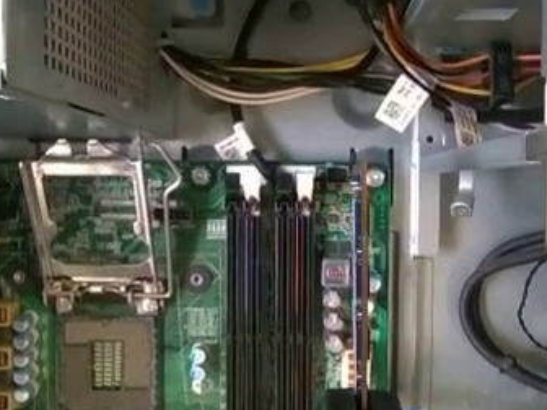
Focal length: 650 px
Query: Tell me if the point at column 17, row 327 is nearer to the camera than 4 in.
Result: nope
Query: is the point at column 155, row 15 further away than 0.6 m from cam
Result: nope
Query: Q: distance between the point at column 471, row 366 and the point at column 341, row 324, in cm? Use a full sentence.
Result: The segment joining the point at column 471, row 366 and the point at column 341, row 324 has a length of 7.0 cm.
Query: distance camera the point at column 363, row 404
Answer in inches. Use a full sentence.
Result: Seen from the camera, the point at column 363, row 404 lies at a depth of 6.1 in.
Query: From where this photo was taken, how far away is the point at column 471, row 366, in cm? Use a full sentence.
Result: The camera is separated from the point at column 471, row 366 by 28.0 cm.
